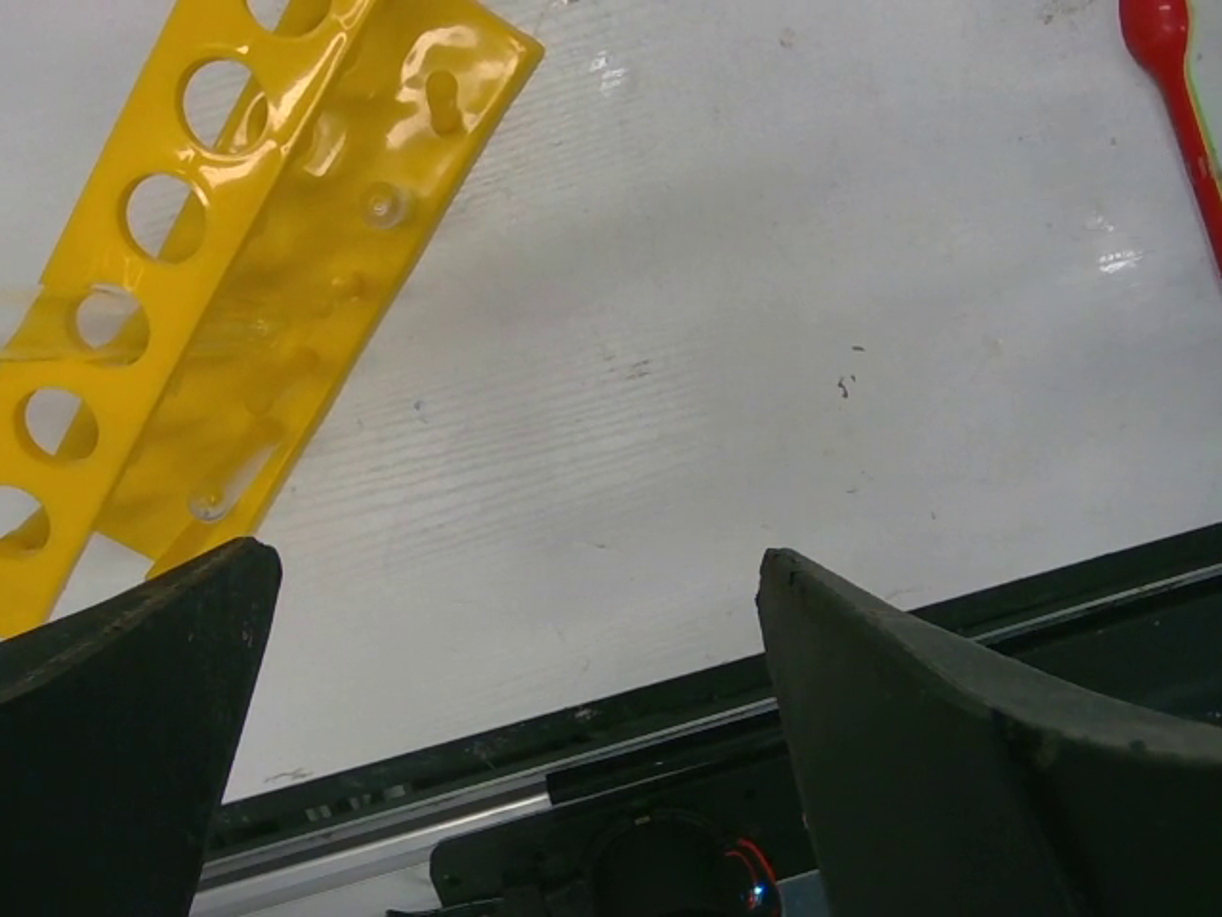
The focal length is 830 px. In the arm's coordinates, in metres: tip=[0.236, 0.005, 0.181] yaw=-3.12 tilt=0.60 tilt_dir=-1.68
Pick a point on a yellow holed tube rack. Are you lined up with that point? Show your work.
Yellow holed tube rack: at (323, 182)
Where the gripper would land if lowered vertically: (492, 380)
Gap right in the picture ~ -0.056 m
Gap up in the picture ~ 0.071 m
Picture right, in the arm's axes = (cos(yaw), sin(yaw)) = (cos(-3.12), sin(-3.12)) = (-1.000, -0.022)
Picture up, in the arm's axes = (-sin(yaw), cos(yaw)) = (0.022, -1.000)
Move = gap right * picture right + gap up * picture up = -0.056 * (-1.000, -0.022) + 0.071 * (0.022, -1.000) = (0.058, -0.070) m
Goal = tip + move = (0.236, 0.005) + (0.058, -0.070) = (0.294, -0.065) m
Distance to move = sqrt(0.058**2 + (-0.070)**2) = 0.091 m
Lined up (within 0.02 m)? 0.091 >= 0.02, so no
